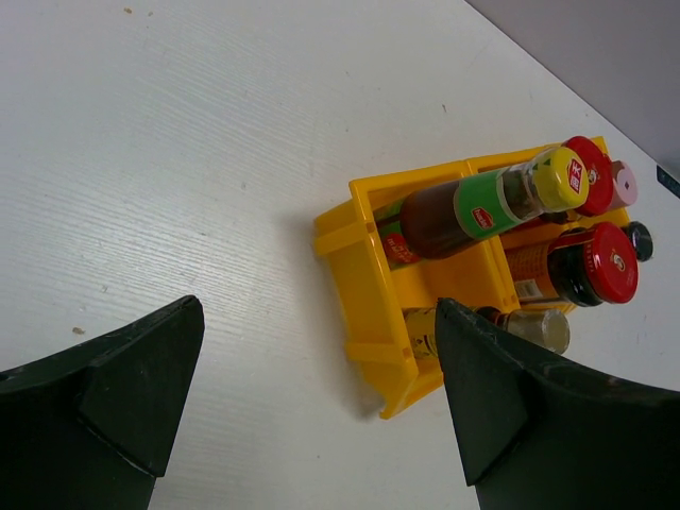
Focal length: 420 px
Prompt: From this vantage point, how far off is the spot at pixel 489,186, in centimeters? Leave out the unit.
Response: 23.7

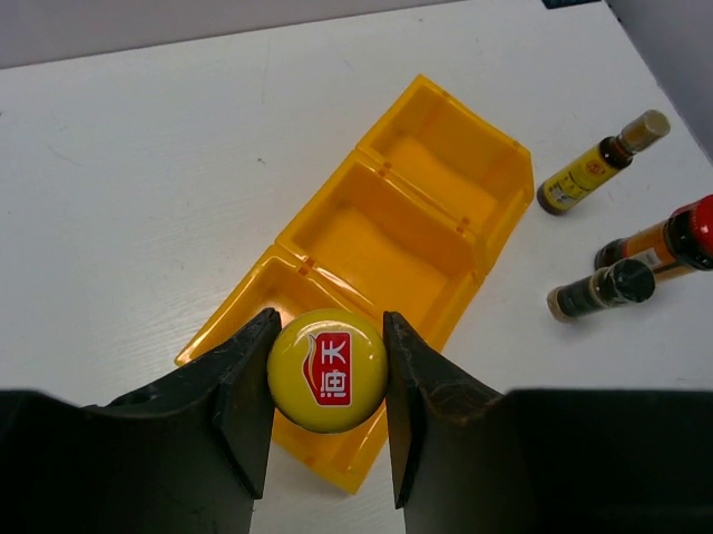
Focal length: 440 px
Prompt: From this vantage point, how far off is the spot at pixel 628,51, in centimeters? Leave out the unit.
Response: 63.7

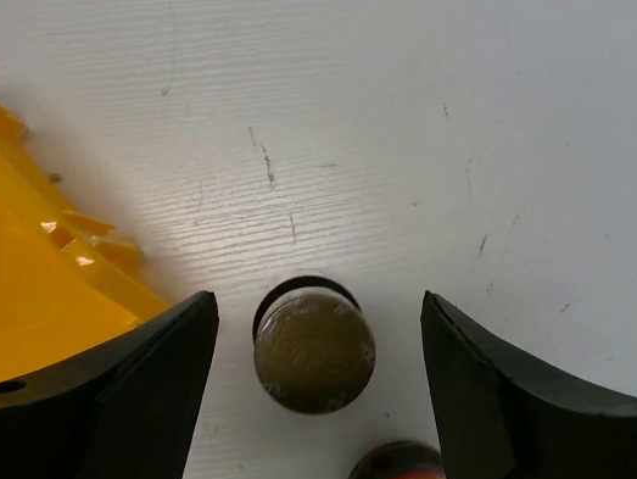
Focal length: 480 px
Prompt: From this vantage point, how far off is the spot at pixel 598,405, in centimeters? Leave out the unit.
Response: 6.3

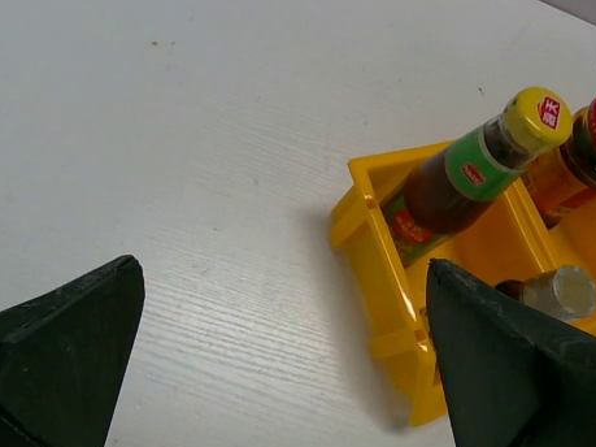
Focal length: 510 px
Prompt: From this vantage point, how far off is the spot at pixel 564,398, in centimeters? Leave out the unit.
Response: 7.0

